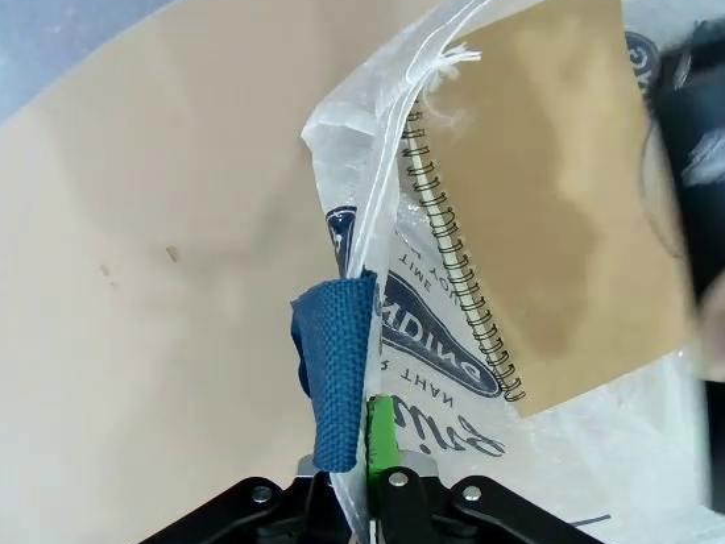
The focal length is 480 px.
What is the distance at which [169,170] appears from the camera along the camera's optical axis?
0.340 meters

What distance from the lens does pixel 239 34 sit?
34.1cm

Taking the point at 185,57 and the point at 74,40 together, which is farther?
the point at 74,40

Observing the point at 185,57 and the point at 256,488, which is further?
the point at 185,57

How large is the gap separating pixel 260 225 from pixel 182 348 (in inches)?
4.35

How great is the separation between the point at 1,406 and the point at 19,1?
1486 mm

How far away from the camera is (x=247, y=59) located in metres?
0.343

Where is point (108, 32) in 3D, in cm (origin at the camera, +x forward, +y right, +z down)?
(112.1, -73.5, -69.3)

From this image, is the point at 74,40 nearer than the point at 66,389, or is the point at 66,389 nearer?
the point at 66,389

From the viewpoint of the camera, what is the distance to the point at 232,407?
1.138 feet

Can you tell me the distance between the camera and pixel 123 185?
33.6 centimetres

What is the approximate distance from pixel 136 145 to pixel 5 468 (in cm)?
31.7

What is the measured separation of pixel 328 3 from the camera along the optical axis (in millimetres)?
347

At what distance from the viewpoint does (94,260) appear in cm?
33.4

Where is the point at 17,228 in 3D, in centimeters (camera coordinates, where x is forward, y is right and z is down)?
(32.6, -28.9, -3.8)

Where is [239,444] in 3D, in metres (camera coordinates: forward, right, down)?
(0.347, -0.097, 0.134)

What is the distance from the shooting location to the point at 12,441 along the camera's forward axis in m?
0.326

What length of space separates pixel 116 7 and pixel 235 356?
4.283 ft

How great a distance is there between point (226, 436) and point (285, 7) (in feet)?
1.131

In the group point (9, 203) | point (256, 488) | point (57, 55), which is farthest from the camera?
point (57, 55)

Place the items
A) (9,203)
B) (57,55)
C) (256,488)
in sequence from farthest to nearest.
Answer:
(57,55), (9,203), (256,488)

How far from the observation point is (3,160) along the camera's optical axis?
32.2 centimetres

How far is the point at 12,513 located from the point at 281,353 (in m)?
0.323
